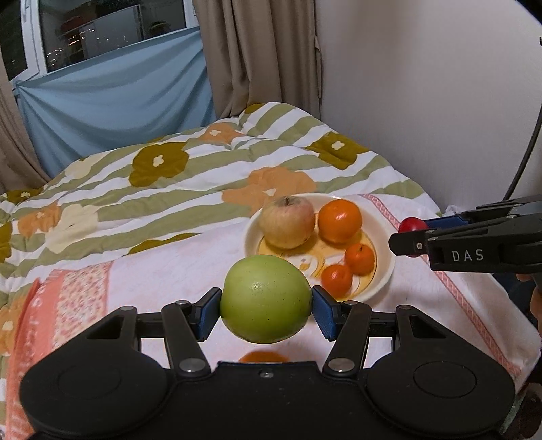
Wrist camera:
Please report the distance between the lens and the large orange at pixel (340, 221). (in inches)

Approx. 13 in.

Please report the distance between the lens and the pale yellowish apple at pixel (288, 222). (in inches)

Approx. 12 in.

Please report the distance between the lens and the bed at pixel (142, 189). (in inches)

Approx. 32 in.

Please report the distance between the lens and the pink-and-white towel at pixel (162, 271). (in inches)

Approx. 13 in.

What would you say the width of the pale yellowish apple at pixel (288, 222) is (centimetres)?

Approx. 7 cm.

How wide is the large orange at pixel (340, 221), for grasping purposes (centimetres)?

Approx. 6 cm.

